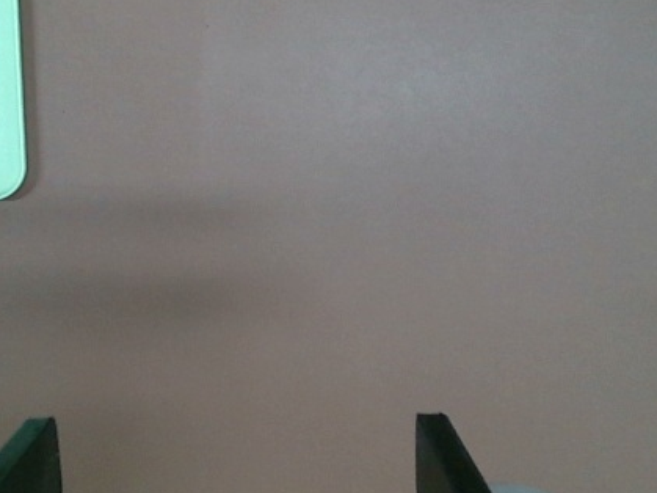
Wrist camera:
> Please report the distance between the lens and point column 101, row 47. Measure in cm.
55.6cm
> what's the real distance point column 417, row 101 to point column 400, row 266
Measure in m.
0.162m
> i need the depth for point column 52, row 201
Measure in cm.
58.0cm
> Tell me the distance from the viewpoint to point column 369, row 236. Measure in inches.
23.9in
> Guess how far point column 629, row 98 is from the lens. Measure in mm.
598mm
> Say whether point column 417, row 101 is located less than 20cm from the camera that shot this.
no
